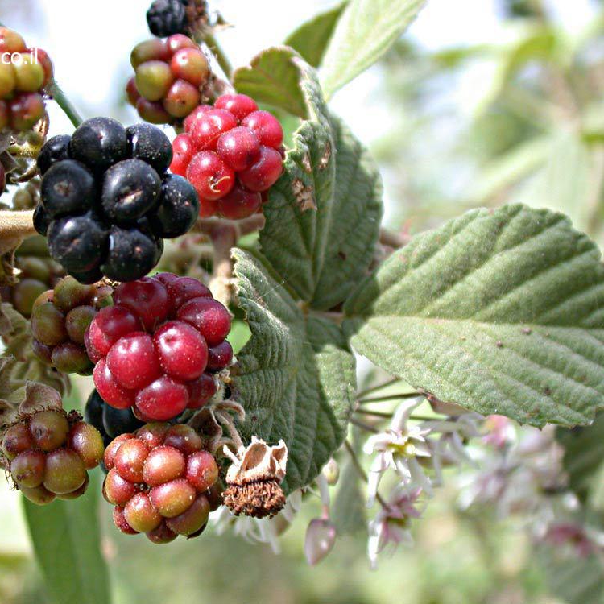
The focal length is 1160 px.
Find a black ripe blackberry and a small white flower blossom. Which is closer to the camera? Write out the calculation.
Black ripe blackberry: pixel (111, 200), depth ~ 10.8 cm
Small white flower blossom: pixel (399, 451), depth ~ 14.4 cm
Depths: 10.8 < 14.4
Closer to the camera: black ripe blackberry
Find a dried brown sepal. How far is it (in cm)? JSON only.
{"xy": [255, 498], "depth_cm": 10.7}
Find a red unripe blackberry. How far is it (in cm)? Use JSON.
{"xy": [160, 481], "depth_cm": 10.7}
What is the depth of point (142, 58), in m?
0.135
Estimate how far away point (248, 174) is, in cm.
12.4
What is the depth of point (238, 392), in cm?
11.5
